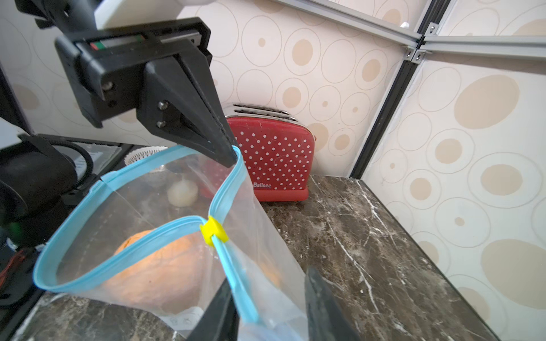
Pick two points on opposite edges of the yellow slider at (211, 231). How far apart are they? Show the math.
Actual size ≈ 1.0 cm
Opposite edges: (203, 236), (222, 226)
Size in pixels = sqrt((222 - 203)^2 + (236 - 226)^2) = 21 px
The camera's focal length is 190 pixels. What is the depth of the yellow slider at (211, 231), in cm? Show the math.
Depth = focal length * actual size / size in pixels = 190 * 1.0 / 21 = 9.0 cm
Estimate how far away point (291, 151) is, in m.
0.43
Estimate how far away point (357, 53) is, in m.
0.54
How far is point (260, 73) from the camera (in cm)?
52.2
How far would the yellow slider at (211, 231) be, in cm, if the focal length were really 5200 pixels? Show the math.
Depth = focal length * actual size / size in pixels = 5200 * 1.0 / 21 = 247.6 cm
